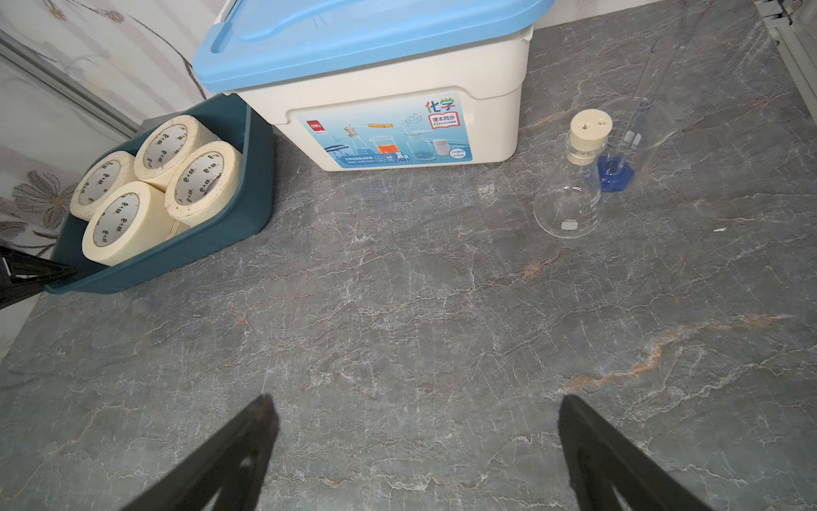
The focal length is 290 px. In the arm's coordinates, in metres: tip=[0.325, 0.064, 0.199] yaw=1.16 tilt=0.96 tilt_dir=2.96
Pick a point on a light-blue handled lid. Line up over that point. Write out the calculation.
Light-blue handled lid: at (273, 41)
Spot straight below the gripper: (480, 407)
Error right in the picture ≈ -0.137 m
Error up in the picture ≈ 0.269 m
Picture right, in the arm's axes = (cos(yaw), sin(yaw)) = (cos(1.16), sin(1.16)) = (0.399, 0.917)
Picture up, in the arm's axes = (-sin(yaw), cos(yaw)) = (-0.917, 0.399)
Move = error right × picture right + error up × picture up = -0.137 × (0.399, 0.917) + 0.269 × (-0.917, 0.399) = (-0.301, -0.018) m
Target = tip + move = (0.325, 0.064) + (-0.301, -0.018) = (0.024, 0.046) m
Length of the move = √((-0.301)² + (-0.018)²) = 0.302 m
Lined up before the move (within 0.02 m)? 0.302 ≥ 0.02, so no
